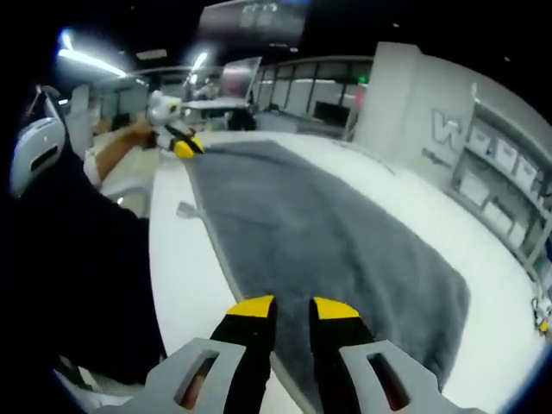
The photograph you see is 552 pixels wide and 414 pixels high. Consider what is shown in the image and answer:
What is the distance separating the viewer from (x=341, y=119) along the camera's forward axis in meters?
2.780

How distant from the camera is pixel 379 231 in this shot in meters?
0.271

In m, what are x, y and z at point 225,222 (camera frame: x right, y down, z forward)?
(-0.075, 0.011, 0.218)

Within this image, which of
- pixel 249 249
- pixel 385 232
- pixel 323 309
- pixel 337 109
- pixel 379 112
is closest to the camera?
pixel 323 309

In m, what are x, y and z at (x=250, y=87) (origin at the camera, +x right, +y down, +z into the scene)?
(-0.159, -0.560, 0.657)

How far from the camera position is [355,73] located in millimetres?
2819

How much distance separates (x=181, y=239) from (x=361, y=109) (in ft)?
10.216

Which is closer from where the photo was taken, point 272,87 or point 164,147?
point 164,147

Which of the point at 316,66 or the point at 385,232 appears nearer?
the point at 385,232

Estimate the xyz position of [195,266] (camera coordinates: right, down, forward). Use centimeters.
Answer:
(-9.2, 5.2, 16.3)

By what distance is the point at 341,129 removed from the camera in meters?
2.611

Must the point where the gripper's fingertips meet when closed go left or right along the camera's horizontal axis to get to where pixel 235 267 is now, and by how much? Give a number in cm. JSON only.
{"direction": "left", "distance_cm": 6.0}

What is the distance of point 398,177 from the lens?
0.670 meters

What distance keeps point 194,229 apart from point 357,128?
3.042 metres

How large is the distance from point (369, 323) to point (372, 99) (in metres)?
3.099

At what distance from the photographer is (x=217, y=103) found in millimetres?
669

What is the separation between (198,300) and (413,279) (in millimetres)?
250

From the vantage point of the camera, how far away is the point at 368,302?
15.6cm

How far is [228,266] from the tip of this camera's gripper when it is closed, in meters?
0.078

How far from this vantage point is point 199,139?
562 millimetres

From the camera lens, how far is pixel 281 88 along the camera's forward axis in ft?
15.010

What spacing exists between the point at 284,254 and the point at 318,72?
4.938 metres

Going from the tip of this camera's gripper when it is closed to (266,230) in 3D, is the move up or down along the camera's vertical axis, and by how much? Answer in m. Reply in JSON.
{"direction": "up", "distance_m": 0.035}

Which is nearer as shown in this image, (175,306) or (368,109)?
(175,306)

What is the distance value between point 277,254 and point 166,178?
26.7 cm

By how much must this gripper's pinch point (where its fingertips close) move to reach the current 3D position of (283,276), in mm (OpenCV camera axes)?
(-15, 4, 42)

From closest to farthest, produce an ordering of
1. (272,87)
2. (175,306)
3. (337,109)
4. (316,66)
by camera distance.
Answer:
(175,306) → (337,109) → (316,66) → (272,87)
